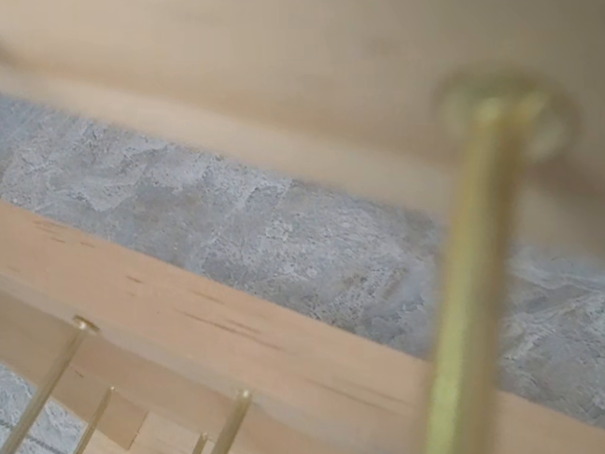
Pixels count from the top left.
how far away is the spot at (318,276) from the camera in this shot 32.9 cm
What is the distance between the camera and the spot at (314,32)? 4.3 cm
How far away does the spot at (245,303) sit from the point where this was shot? 12.3 cm
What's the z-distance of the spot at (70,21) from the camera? 5.2 cm
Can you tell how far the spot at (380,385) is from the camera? 11.1 cm
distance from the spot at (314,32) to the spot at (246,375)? 8.3 cm
